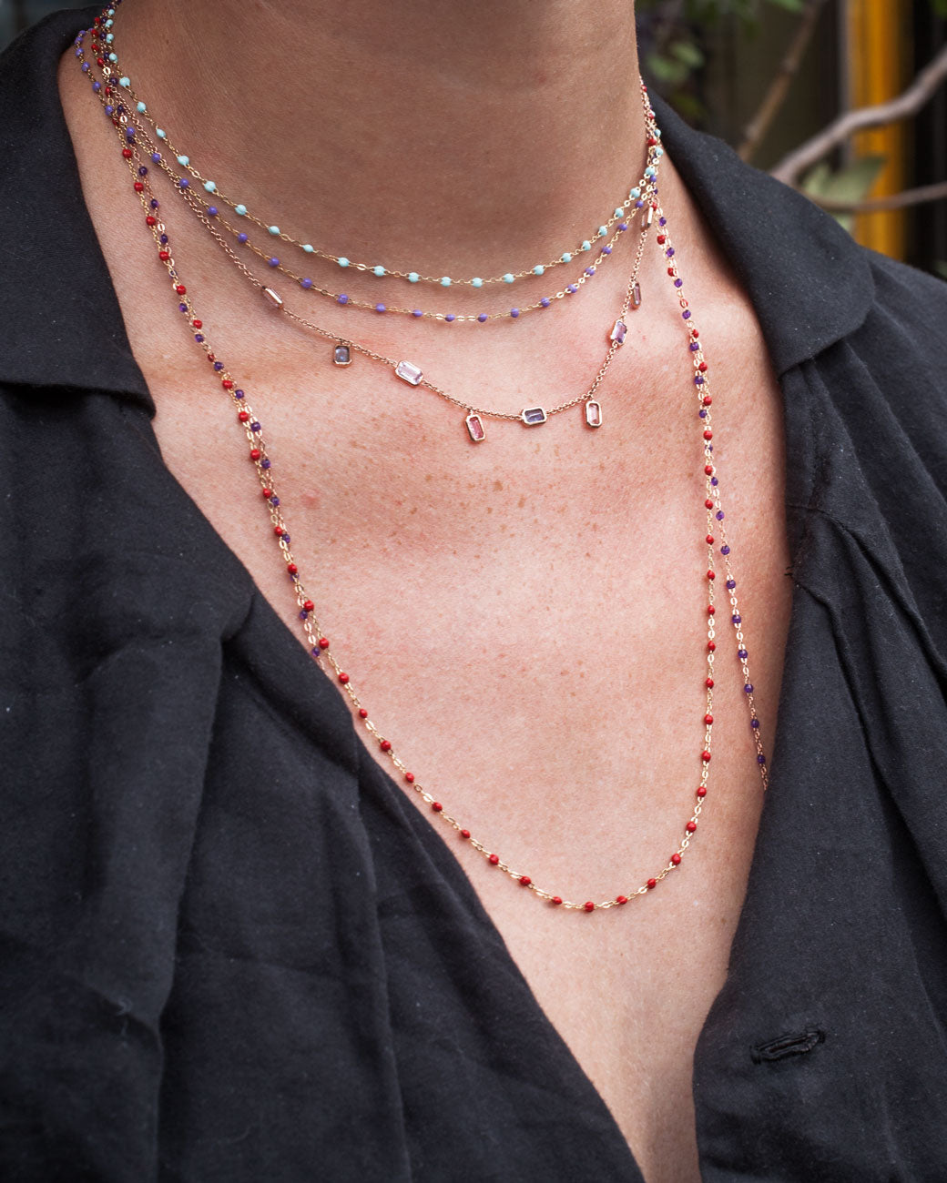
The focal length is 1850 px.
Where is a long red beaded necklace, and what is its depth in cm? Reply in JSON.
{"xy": [309, 606], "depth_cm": 37.3}
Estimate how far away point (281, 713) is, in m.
0.35
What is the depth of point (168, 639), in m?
0.34
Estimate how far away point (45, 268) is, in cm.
36.7
